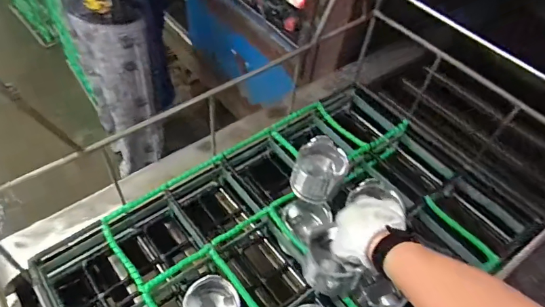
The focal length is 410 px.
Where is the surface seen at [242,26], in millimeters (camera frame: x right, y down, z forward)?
(-113, -435, 1448)

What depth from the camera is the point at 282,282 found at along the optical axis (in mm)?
786

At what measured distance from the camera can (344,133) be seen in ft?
3.043

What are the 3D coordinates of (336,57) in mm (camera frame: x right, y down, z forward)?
(171, -261, 1186)

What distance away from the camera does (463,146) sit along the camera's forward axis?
1.186 meters

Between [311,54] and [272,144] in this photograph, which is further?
[311,54]

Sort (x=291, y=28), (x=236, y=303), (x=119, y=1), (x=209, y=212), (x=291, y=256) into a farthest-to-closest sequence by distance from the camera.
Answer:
(x=291, y=28)
(x=119, y=1)
(x=209, y=212)
(x=291, y=256)
(x=236, y=303)

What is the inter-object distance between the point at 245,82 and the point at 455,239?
3.113 ft

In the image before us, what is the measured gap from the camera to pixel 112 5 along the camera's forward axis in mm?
1086

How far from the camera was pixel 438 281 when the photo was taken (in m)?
0.462

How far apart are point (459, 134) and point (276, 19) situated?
63.2 centimetres

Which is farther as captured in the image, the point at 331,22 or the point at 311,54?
the point at 311,54

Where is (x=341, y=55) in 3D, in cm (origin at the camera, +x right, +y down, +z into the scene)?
(18.2, -26.5, 117.3)

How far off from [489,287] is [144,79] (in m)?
1.123

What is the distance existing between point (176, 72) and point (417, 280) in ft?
6.093

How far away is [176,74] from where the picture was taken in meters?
2.117

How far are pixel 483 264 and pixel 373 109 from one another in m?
0.424

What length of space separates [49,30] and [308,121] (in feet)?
6.505

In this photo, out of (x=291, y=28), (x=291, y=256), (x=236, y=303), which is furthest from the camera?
(x=291, y=28)

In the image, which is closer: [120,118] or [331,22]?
[331,22]

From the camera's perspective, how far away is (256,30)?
139.9 centimetres

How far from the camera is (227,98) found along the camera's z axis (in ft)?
5.229

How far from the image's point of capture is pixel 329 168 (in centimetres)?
75.6
